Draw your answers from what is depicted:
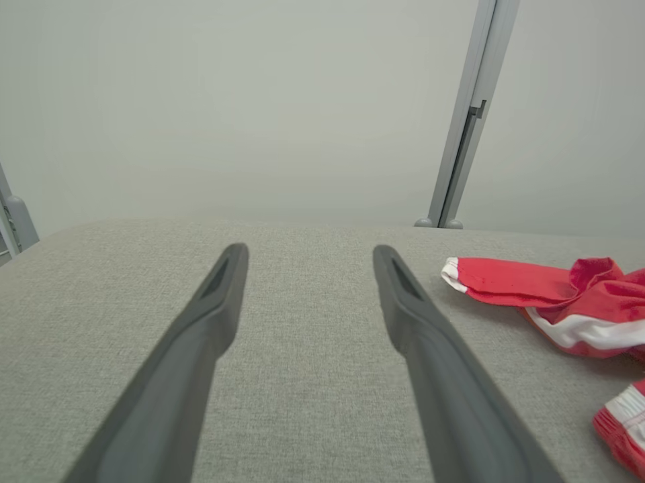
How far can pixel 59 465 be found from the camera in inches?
6.94

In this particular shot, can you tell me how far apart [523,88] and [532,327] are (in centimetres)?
53.6

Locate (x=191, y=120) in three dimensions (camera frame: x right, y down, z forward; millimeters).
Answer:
(-266, -246, 653)

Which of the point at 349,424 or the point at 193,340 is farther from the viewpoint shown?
the point at 349,424

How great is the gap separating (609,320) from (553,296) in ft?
0.13

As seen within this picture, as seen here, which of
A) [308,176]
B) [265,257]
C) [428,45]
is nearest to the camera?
[265,257]

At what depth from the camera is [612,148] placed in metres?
0.67

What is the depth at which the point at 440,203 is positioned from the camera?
29.32 inches

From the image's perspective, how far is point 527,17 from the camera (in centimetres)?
55.4

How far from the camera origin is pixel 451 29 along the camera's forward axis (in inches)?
22.36

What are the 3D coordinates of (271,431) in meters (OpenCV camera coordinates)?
(-0.031, 0.115, 0.200)

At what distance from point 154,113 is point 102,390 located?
1.944 ft

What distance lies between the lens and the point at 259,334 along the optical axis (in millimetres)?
263

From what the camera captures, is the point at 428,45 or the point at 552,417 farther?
the point at 428,45

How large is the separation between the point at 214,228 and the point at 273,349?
229 millimetres

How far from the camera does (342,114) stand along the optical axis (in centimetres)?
64.3

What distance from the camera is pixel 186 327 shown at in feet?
0.23

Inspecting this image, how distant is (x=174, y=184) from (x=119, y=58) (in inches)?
10.20

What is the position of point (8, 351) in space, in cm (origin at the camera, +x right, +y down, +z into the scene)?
(-23.9, 8.4, 24.0)

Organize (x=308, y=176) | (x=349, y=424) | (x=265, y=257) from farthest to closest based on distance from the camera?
(x=308, y=176)
(x=265, y=257)
(x=349, y=424)

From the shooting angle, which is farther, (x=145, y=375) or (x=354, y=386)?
(x=354, y=386)

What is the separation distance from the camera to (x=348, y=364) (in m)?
0.24

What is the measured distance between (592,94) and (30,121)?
1.14 meters
